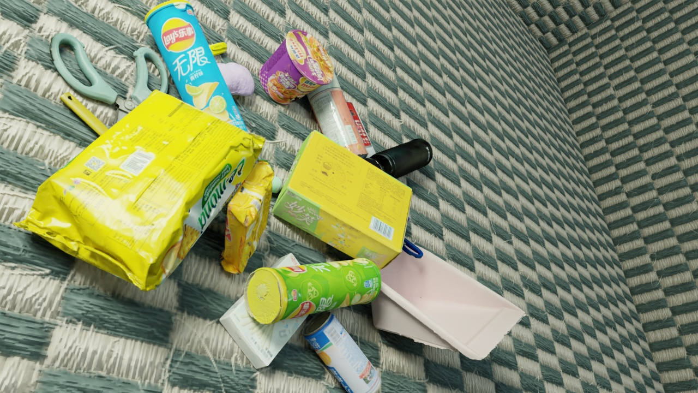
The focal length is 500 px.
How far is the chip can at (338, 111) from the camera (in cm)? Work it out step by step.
Opposite edges: (333, 74), (367, 156)
Real span across the view ≈ 17.0 cm
Span in the image = √((367 - 333)² + (156 - 74)²) = 89 px
Depth = focal length × real span / span in the image = 500 × 17.0 / 89 = 95.5 cm
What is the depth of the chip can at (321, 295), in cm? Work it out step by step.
Opposite edges: (244, 298), (381, 284)
Real span across the view ≈ 19.3 cm
Span in the image = √((381 - 244)² + (298 - 284)²) = 138 px
Depth = focal length × real span / span in the image = 500 × 19.3 / 138 = 69.9 cm
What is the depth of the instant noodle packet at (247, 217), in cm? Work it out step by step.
Opposite edges: (257, 161), (237, 274)
Real span across the view ≈ 15.2 cm
Span in the image = √((257 - 237)² + (274 - 161)²) = 115 px
Depth = focal length × real span / span in the image = 500 × 15.2 / 115 = 66.1 cm
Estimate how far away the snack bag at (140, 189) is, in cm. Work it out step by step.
Opposite edges: (197, 109), (81, 259)
Real span across the view ≈ 21.4 cm
Span in the image = √((197 - 81)² + (259 - 109)²) = 190 px
Depth = focal length × real span / span in the image = 500 × 21.4 / 190 = 56.3 cm
